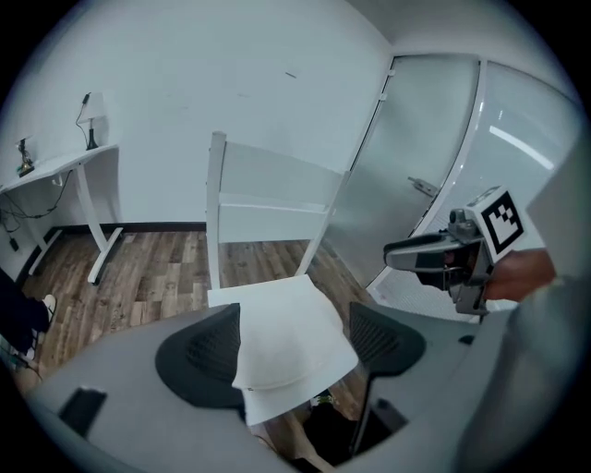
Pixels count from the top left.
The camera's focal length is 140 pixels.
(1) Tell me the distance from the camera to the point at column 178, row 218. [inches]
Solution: 42.2
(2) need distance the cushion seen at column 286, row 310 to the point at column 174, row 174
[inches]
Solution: 50.2
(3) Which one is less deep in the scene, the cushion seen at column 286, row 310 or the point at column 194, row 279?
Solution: cushion seen at column 286, row 310
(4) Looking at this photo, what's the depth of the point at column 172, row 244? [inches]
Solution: 38.8
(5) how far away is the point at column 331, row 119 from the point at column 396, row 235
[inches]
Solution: 48.1
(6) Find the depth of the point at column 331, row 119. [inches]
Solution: 41.8
